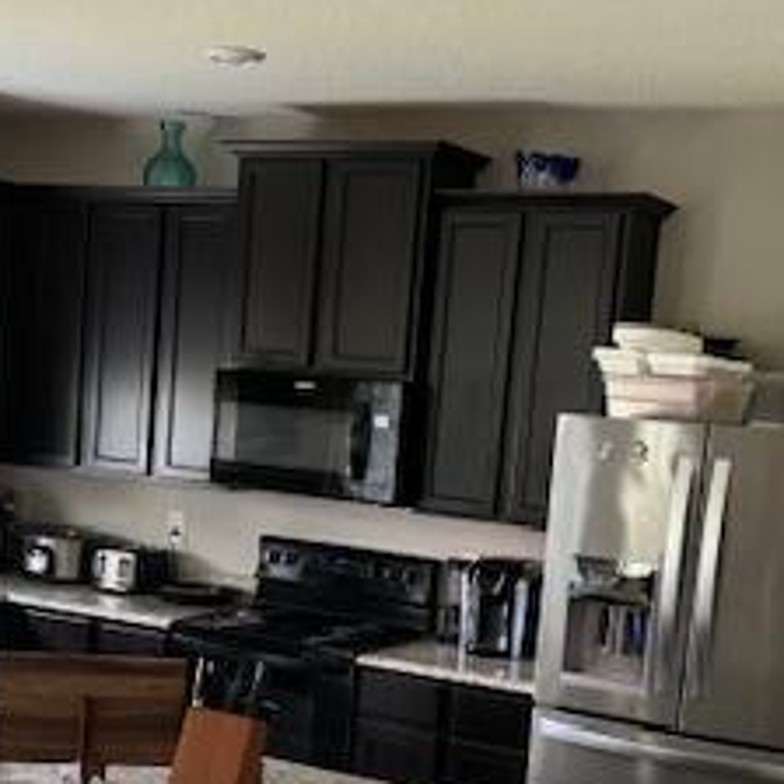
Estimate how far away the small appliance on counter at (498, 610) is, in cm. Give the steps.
Edge pixels: (496, 559), (497, 658)
Actual span ≈ 32.4 cm
Span in the image = √((497 − 496)² + (658 − 559)²) = 99 px
Focal length ≈ 1530 px
Depth = focal length × actual span ÷ span in the image = 1530 × 32.4 ÷ 99 = 500.7 cm
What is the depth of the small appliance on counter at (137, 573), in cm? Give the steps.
Edge pixels: (89, 569), (175, 569)
Actual span ≈ 32.4 cm
Span in the image = 175 − 89 = 86 px
Depth = focal length × actual span ÷ span in the image = 1530 × 32.4 ÷ 86 = 576.4 cm
